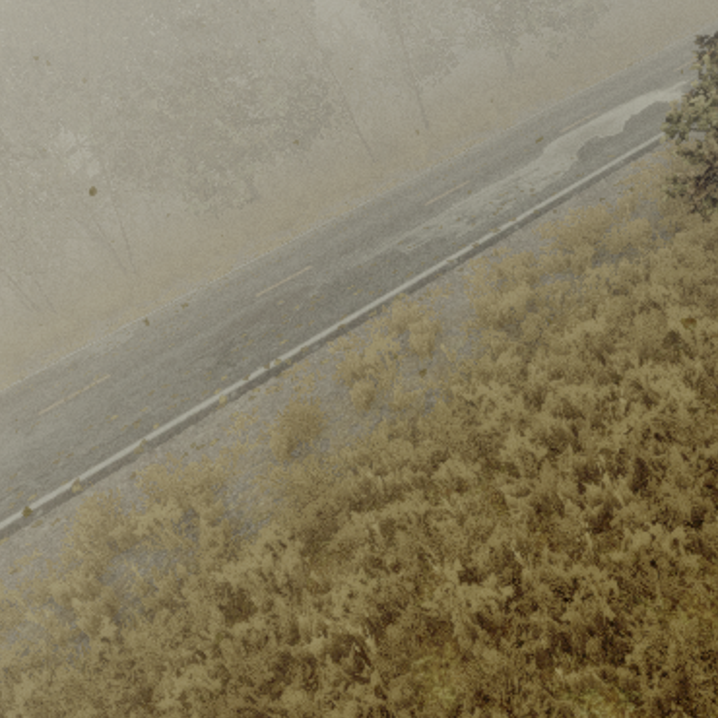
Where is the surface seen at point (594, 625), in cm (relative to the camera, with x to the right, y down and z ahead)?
(188, 208, 492)

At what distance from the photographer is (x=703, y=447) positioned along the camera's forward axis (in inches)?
227

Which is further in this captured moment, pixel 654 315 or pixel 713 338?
pixel 654 315

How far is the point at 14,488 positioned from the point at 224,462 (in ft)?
13.6

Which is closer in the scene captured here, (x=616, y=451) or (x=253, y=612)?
(x=616, y=451)

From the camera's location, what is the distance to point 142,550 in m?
8.52

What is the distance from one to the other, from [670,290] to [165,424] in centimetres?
831

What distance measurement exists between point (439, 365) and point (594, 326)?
8.04ft

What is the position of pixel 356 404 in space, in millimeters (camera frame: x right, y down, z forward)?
(-1, 626, 9150)

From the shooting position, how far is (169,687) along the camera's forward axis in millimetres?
6197

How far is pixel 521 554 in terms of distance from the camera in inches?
243

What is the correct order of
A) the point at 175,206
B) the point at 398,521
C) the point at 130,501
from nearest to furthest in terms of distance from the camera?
the point at 398,521 < the point at 130,501 < the point at 175,206

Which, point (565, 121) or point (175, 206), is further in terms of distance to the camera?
point (175, 206)

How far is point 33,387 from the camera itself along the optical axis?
1543cm

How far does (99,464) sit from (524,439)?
7.19 m

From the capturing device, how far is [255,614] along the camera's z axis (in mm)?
6576

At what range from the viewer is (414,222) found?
1502 centimetres

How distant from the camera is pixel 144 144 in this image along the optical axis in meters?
23.2

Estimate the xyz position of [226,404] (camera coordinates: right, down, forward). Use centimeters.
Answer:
(-222, 73, 1103)

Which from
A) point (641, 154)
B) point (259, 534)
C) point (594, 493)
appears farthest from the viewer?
point (641, 154)

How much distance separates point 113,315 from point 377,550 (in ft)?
49.5

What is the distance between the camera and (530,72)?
2724 cm

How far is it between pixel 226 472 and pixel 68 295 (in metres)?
16.6
